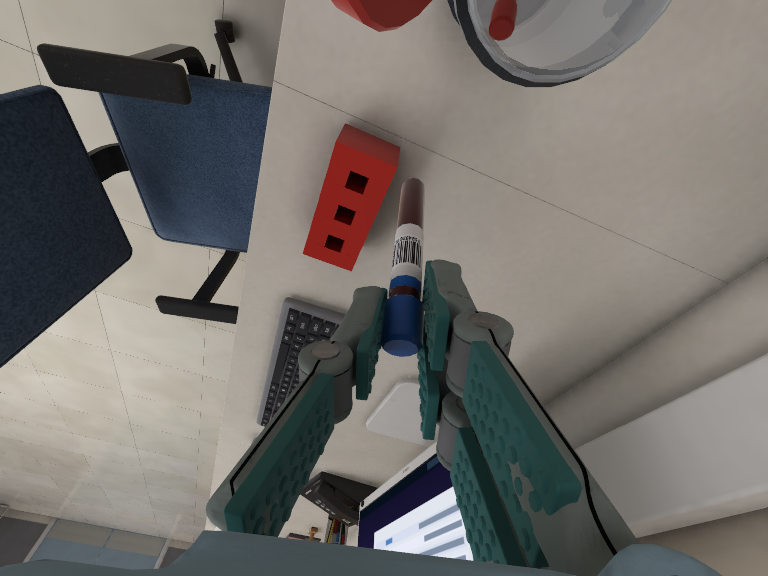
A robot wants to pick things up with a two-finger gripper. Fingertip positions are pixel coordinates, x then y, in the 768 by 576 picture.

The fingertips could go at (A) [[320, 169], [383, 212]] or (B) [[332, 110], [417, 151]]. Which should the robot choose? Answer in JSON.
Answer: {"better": "A", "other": "off_balance"}

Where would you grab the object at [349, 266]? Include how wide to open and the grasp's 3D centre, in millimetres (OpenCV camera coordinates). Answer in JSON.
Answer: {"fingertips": [[313, 186], [383, 214]], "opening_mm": 82, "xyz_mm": [-38, -97, 390]}

